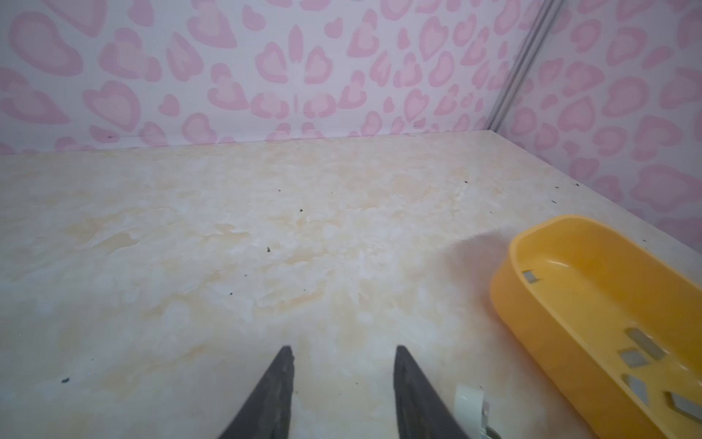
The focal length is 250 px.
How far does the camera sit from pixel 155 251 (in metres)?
0.282

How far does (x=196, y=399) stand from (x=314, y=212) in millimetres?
233

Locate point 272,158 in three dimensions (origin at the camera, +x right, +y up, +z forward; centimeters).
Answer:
(-12.8, 10.4, 45.6)

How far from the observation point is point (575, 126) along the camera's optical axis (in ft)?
1.924

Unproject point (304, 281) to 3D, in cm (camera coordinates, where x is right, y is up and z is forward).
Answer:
(-4.2, -6.5, 27.8)

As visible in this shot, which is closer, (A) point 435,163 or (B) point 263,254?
(B) point 263,254

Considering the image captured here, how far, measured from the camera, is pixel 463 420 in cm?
15.1

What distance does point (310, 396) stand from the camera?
200 millimetres

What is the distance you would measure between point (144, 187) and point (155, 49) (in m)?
0.210

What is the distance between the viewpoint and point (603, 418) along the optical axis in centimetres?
18.4

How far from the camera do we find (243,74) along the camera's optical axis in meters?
0.451

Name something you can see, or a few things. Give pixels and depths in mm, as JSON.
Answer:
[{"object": "table", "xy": [227, 247], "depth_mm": 298}]

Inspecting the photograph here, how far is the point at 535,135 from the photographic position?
0.666 metres

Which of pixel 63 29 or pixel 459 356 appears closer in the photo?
pixel 459 356

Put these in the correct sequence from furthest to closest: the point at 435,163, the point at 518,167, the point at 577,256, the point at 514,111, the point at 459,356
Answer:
the point at 514,111 → the point at 518,167 → the point at 435,163 → the point at 577,256 → the point at 459,356

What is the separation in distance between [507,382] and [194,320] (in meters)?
0.298

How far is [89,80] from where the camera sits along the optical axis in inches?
15.00

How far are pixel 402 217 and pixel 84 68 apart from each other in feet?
1.735
